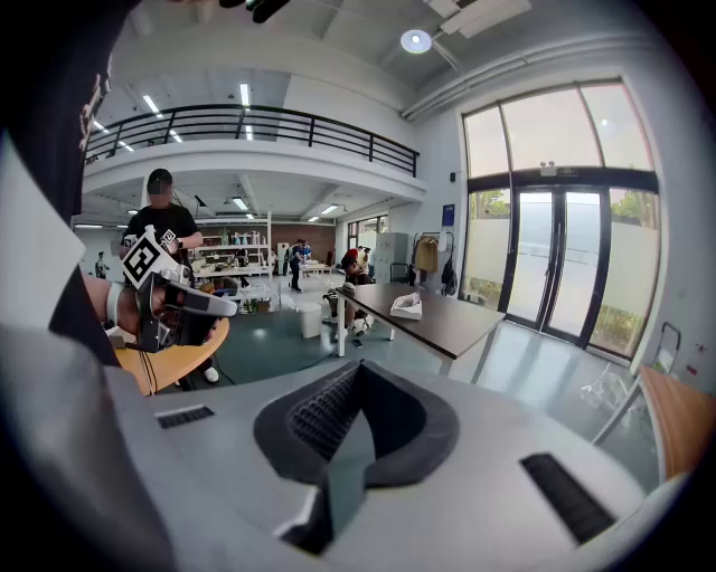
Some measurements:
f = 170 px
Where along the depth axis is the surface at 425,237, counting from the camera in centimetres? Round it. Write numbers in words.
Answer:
Three hundred fifty-one centimetres.
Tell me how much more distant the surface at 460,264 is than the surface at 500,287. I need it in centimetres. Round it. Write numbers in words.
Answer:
Fifty-eight centimetres.
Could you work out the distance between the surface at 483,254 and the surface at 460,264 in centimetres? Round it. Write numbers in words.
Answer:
Fifty-three centimetres.
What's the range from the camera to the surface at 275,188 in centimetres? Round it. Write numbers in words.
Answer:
Three hundred eighty-three centimetres.
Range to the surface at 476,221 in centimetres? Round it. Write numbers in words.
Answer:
Three hundred one centimetres.
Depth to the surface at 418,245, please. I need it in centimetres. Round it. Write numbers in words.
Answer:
Three hundred fifty-three centimetres.
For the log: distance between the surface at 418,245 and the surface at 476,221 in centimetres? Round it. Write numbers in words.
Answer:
One hundred thirty-two centimetres.
